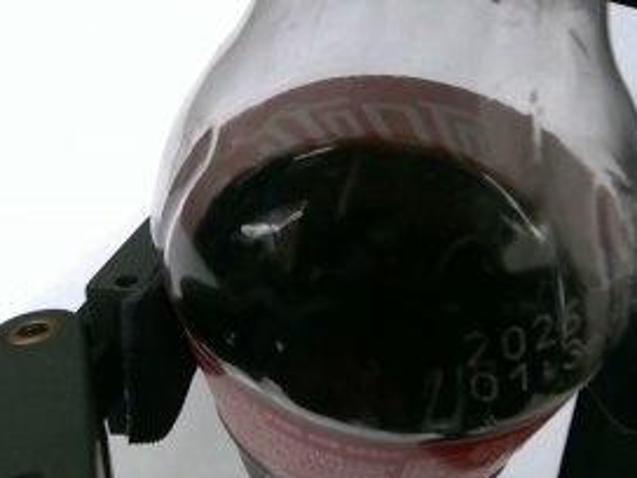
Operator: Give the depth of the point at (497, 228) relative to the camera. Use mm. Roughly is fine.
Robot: 62
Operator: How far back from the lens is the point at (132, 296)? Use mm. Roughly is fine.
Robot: 77
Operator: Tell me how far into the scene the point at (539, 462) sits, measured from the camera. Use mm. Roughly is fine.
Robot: 179
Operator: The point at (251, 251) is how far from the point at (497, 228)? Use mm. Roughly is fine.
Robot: 31
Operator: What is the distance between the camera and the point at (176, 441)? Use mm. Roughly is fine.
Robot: 182
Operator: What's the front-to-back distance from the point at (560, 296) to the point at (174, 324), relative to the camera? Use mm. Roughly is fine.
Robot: 22
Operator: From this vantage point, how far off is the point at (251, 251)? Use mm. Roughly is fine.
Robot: 66
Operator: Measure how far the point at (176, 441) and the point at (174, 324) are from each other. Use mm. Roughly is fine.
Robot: 115
